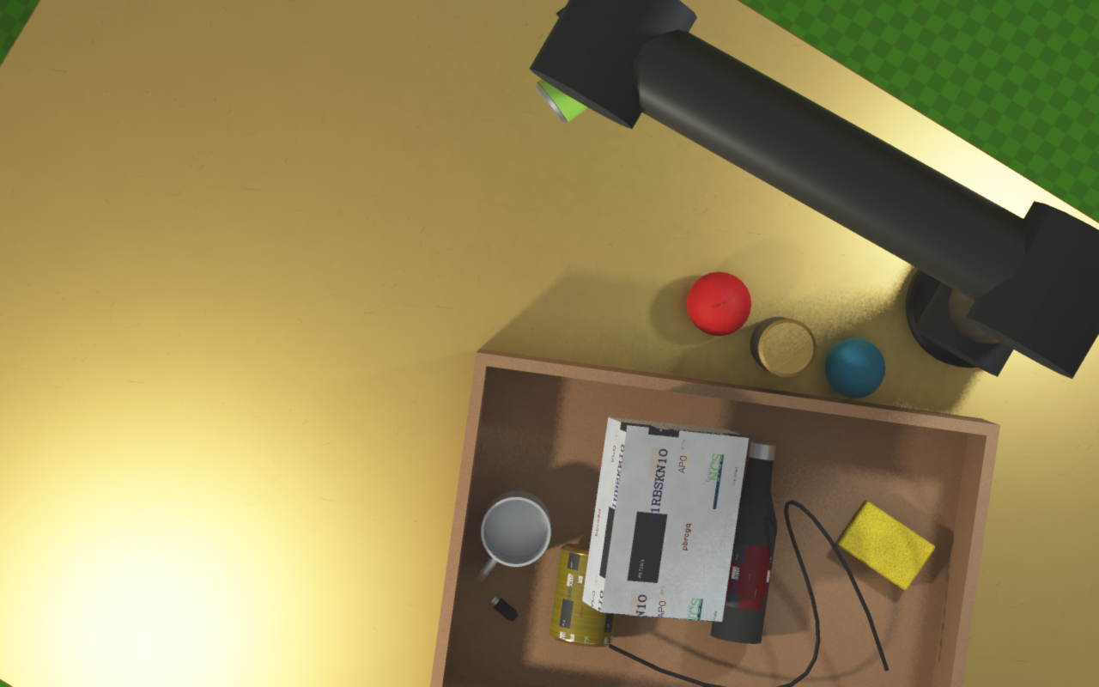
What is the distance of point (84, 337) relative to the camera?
9.255 feet

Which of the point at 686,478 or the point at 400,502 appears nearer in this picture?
the point at 686,478

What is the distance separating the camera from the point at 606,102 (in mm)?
2155

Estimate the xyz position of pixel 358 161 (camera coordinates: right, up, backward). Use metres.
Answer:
(-0.225, 0.214, -2.814)

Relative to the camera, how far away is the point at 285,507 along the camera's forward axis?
2827mm

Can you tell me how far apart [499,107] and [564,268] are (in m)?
0.204

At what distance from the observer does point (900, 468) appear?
2.822 meters

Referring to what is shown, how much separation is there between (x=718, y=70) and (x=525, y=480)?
81.1 cm

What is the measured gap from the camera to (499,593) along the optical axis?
2.827m

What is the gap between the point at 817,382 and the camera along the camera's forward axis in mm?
2822

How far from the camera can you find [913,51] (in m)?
3.444

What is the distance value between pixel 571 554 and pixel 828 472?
1.065 ft

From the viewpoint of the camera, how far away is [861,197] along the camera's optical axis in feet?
6.931

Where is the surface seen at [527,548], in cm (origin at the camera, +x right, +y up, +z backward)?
(-2.6, -24.2, -282.2)

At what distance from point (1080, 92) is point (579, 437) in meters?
1.073
